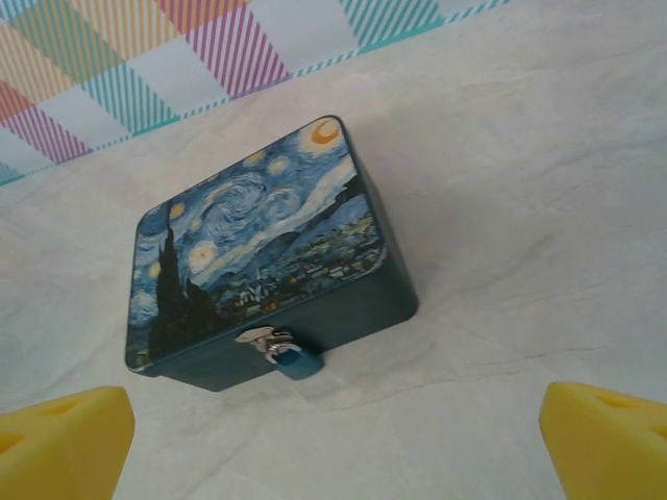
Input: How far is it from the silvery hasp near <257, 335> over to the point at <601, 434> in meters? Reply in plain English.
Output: ~0.181 metres
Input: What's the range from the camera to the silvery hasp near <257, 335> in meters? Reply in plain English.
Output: That's 0.230 metres.
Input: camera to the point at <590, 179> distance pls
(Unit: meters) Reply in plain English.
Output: About 0.255 metres from the camera.
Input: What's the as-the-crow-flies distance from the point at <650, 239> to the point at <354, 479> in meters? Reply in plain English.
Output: That's roughly 0.213 metres.
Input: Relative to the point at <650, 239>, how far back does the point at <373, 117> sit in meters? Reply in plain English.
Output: 0.143 metres, approximately.
